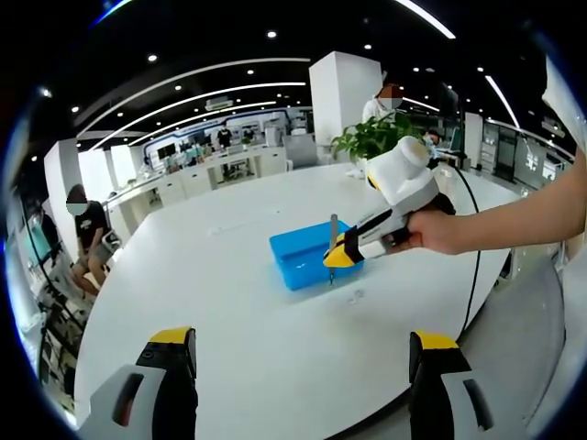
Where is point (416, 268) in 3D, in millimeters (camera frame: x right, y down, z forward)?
(234, 64, 355)

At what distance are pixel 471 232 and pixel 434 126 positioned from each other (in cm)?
596.2

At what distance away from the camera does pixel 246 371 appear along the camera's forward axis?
21.5cm

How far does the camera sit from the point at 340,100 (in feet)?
7.318

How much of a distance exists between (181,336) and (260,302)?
0.835ft

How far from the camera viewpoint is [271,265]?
412 mm

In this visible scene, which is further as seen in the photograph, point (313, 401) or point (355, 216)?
point (355, 216)

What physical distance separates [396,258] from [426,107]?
591.2 centimetres

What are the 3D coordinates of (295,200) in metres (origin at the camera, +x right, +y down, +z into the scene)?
(-0.034, -0.140, 0.720)

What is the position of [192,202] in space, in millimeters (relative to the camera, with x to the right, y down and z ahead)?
(-594, -187, 887)

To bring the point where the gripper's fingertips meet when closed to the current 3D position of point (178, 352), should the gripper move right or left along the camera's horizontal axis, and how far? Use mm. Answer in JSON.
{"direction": "left", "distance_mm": 66}

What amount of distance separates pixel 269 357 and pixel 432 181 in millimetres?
307

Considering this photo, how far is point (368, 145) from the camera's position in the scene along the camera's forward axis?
66.0cm

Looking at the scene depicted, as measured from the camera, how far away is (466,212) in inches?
21.37

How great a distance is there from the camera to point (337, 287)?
0.342 meters

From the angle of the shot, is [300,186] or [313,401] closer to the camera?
[313,401]

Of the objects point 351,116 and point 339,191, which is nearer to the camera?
point 339,191

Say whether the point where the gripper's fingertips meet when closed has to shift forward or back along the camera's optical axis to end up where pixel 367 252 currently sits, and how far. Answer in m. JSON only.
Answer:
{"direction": "forward", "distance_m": 0.116}

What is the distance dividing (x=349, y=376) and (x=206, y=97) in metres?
5.429

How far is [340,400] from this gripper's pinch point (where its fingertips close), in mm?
158

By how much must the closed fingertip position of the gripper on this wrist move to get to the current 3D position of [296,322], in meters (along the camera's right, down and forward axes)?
(-0.016, 0.076, 0.172)

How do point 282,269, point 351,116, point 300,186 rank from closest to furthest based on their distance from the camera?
point 282,269
point 300,186
point 351,116

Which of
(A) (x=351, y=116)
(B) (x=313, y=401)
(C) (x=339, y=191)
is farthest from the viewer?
(A) (x=351, y=116)

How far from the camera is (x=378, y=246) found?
220 mm

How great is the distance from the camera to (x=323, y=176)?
0.990 m

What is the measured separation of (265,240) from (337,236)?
0.256 m

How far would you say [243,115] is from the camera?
418.1cm
